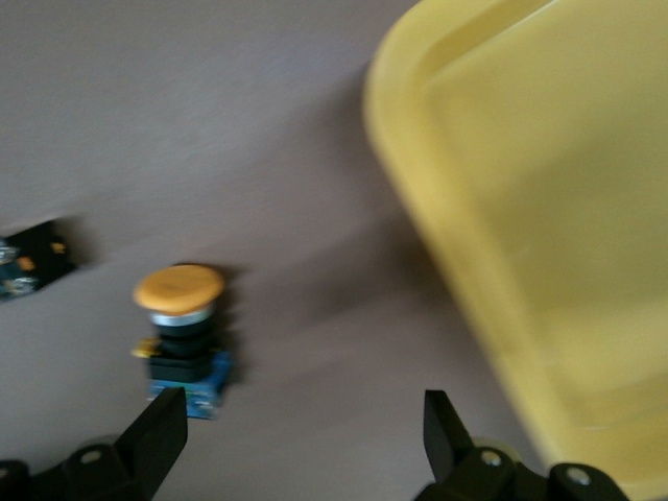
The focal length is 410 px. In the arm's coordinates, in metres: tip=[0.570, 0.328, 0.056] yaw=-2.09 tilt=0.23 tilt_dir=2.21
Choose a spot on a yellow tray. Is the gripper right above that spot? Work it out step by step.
Yellow tray: pixel (516, 112)
Going straight down, the gripper lands at: (326, 324)
Gap right in the picture ≈ 0.086 m
Gap up in the picture ≈ 0.110 m
Picture right, in the arm's axes = (cos(yaw), sin(yaw)) = (cos(-2.09), sin(-2.09)) = (-0.496, -0.868)
Picture up, in the arm's axes = (-sin(yaw), cos(yaw)) = (0.868, -0.496)
Move = gap right × picture right + gap up × picture up = 0.086 × (-0.496, -0.868) + 0.110 × (0.868, -0.496) = (0.053, -0.129) m
New position = tip + move = (0.570, 0.328) + (0.053, -0.129) = (0.623, 0.199) m
Distance to move = √(0.053² + (-0.129)²) = 0.139 m
Lined up (within 0.02 m)? 0.139 ≥ 0.02, so no
